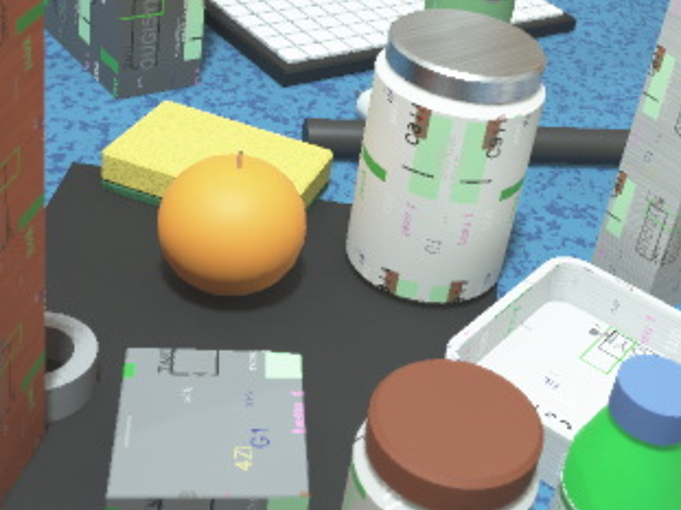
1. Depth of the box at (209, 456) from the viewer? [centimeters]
43.0
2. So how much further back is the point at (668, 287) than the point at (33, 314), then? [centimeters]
16.2
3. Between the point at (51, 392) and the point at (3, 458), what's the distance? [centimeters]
4.5
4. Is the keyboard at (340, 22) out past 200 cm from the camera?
no
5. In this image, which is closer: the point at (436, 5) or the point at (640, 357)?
point at (640, 357)
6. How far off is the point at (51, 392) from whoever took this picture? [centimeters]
47.5
